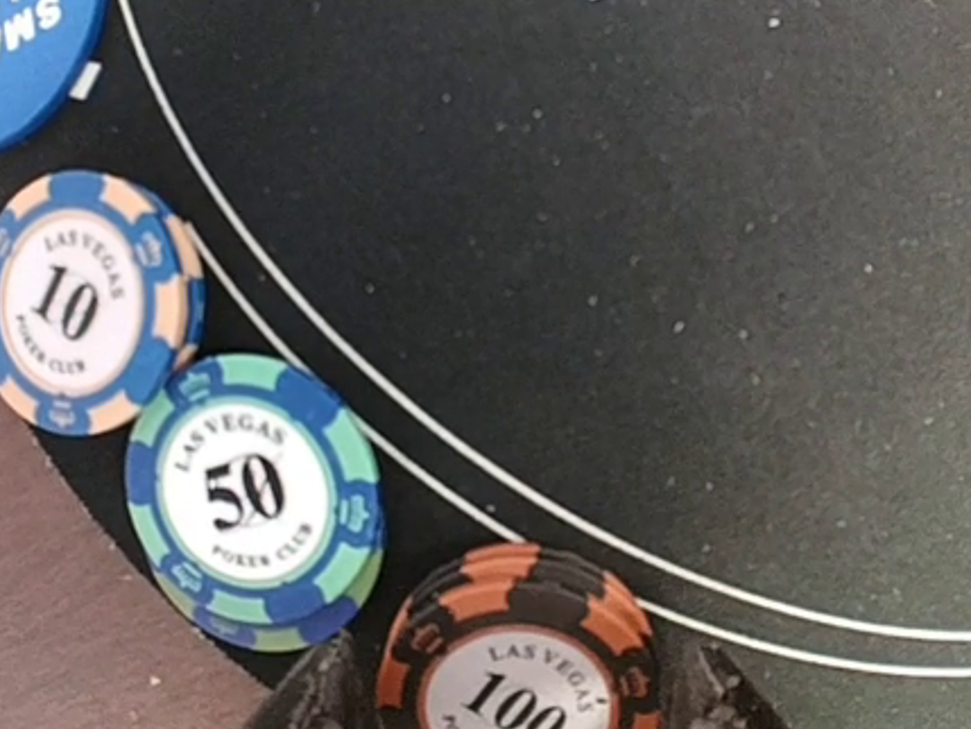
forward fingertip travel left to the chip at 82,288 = 1.1in
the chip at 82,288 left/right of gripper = Left
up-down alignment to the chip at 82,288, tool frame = 1.8in up
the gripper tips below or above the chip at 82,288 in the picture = Below
